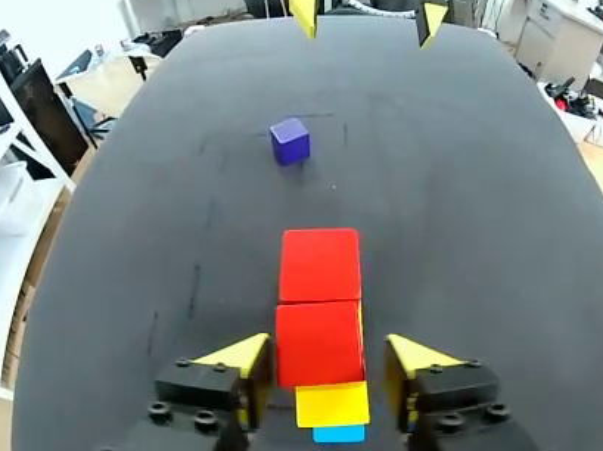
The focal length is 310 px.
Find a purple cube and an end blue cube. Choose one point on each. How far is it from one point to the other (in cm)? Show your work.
Purple cube: pixel (288, 134), depth ≈ 29.0 cm
End blue cube: pixel (323, 435), depth ≈ 15.2 cm
Difference in the image plane ≈ 21.3 cm
Depth difference = 29.0 - 15.2 = 13.8 cm
Straight-line distance = √(difference in the image plane² + depth difference²) = √(21.3² + 13.8²) = 25.4 cm
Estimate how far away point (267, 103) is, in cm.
37.1
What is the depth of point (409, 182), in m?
0.295
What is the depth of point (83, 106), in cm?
93.9
